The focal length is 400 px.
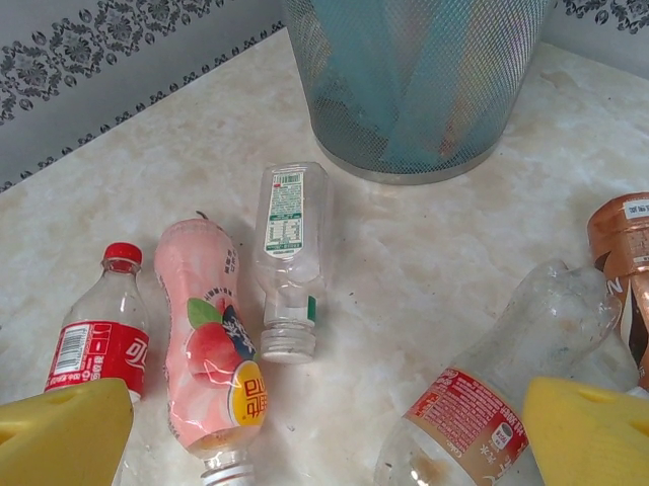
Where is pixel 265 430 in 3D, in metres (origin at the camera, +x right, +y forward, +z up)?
(-0.043, 0.289, -0.134)

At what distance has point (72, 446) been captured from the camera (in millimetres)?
73

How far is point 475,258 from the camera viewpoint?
0.347 m

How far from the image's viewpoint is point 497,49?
0.924 feet

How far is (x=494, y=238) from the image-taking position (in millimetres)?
355

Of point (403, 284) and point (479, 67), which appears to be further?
point (403, 284)

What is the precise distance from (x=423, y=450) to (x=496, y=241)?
202mm

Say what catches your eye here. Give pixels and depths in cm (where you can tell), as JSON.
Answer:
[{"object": "small bottle", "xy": [96, 349], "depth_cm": 27.6}, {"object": "pink bottle", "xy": [208, 344], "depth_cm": 26.0}, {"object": "clear bottle", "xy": [287, 233]}]

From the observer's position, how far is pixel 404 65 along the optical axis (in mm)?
282

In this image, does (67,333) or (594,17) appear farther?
(594,17)

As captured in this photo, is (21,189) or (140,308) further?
(21,189)

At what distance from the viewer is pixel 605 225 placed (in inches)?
11.44

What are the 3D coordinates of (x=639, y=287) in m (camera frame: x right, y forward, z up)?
(0.211, 0.265, -0.027)

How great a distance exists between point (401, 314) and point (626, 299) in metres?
0.156

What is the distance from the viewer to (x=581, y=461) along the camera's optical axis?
0.075m

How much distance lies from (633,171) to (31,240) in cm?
61.1

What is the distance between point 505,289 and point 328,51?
0.235m

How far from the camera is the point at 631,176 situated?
37.5cm
